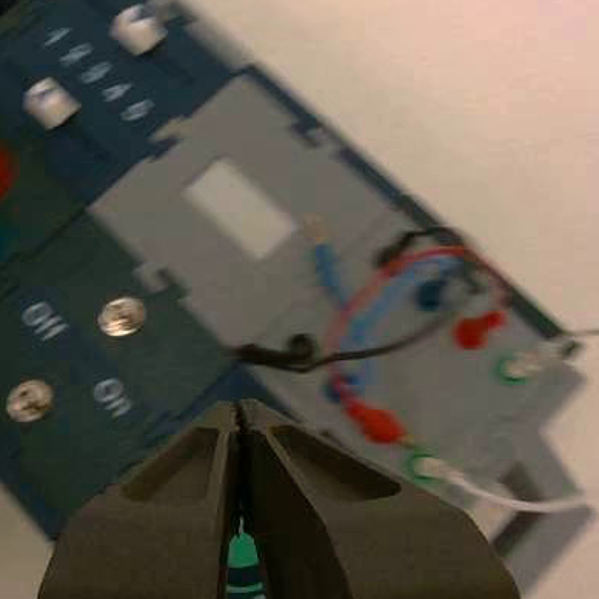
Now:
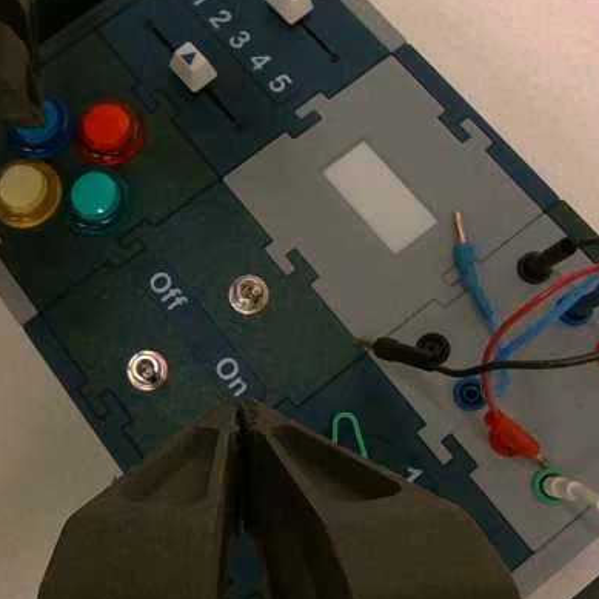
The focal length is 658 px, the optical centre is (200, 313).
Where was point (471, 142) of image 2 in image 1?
[323, 148]
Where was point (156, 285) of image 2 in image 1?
[31, 317]
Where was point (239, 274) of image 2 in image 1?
[112, 298]
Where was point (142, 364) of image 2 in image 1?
[23, 395]
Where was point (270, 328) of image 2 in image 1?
[145, 347]
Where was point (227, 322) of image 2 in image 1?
[103, 345]
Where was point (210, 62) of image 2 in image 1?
[72, 95]
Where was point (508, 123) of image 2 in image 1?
[369, 124]
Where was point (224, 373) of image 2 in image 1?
[103, 395]
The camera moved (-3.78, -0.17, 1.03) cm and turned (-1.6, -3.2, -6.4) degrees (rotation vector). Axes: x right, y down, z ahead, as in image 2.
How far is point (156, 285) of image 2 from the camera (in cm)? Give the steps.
In image 1: (31, 317)
Lens distortion: small
With the camera's turn undone = (31, 317) rotated by (1.6, 3.2, 6.4) degrees = (71, 282)
Parallax in x = 71 − 156 = -85 px
Pixels from centre = 71 − 200 = -129 px
Depth = (focal length × move right − pixels from centre × move ahead) ÷ parallax = (658 × (-3.78) − (-129) × 1.03) ÷ (-85) = (-2487.24 − (-132.87)) ÷ (-85) = -2354.37 ÷ (-85) = 27.7 cm
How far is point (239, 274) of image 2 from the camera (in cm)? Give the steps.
In image 1: (112, 298)
Lens distortion: small
With the camera's turn undone = (112, 298) rotated by (1.6, 3.2, 6.4) degrees = (152, 272)
Parallax in x = 152 − 239 = -87 px
Pixels from centre = 152 − 200 = -48 px
Depth = (focal length × move right − pixels from centre × move ahead) ÷ parallax = (658 × (-3.78) − (-48) × 1.03) ÷ (-87) = (-2487.24 − (-49.44)) ÷ (-87) = -2437.8 ÷ (-87) = 28.0 cm
